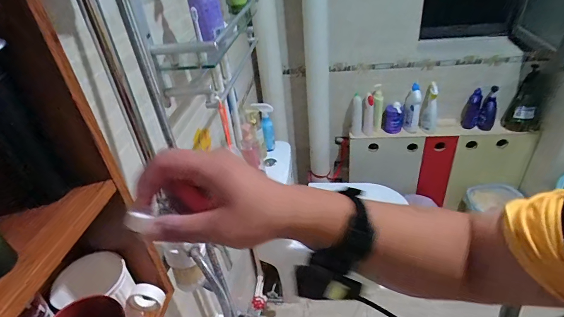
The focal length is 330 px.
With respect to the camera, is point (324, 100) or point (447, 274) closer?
point (447, 274)

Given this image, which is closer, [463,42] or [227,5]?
[227,5]

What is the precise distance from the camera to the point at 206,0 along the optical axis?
65.9 cm

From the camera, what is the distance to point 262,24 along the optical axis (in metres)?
1.449

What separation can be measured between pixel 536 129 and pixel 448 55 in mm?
521

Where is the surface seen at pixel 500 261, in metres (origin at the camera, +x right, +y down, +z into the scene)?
(0.225, 0.106, 0.340)

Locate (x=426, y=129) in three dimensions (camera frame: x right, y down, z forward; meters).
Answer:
(0.712, -0.144, 1.625)

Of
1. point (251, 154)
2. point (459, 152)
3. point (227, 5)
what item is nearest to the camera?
point (227, 5)

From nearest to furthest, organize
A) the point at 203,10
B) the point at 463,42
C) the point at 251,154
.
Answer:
1. the point at 203,10
2. the point at 251,154
3. the point at 463,42

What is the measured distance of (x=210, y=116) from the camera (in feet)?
3.252

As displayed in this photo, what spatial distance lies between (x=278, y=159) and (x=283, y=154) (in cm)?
5.8

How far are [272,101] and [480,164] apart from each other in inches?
43.99

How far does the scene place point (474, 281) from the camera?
350 mm

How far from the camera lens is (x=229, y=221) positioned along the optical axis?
25.9cm

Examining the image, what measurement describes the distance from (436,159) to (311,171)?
2.233 feet

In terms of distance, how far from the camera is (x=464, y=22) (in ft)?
4.698

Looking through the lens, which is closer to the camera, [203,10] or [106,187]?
[106,187]

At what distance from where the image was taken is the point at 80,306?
346 mm

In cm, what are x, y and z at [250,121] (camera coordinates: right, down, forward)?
(-12.6, -15.1, 132.5)

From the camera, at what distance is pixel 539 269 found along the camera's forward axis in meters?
0.277

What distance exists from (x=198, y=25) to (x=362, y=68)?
1.044 m

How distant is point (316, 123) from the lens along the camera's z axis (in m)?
1.793

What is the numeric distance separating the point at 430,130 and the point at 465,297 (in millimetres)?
1398
